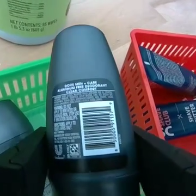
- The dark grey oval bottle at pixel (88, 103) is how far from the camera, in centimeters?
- 8.2 centimeters.
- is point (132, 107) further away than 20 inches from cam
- No.
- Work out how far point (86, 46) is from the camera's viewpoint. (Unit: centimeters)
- 10.0 centimeters.
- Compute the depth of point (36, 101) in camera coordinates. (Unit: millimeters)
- 169 millimeters.
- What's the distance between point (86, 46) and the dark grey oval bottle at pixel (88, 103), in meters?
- 0.036 meters.
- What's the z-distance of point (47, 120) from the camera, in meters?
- 0.088 meters.
